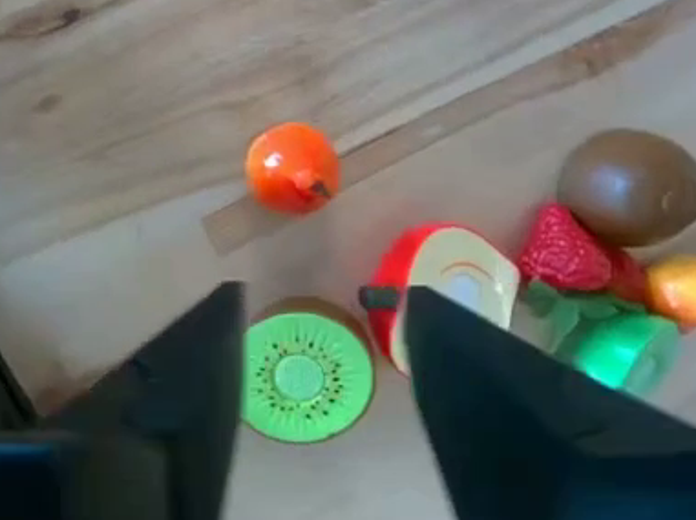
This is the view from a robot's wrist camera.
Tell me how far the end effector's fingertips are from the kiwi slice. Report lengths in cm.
The distance from the fingertips to the kiwi slice is 9.3cm.
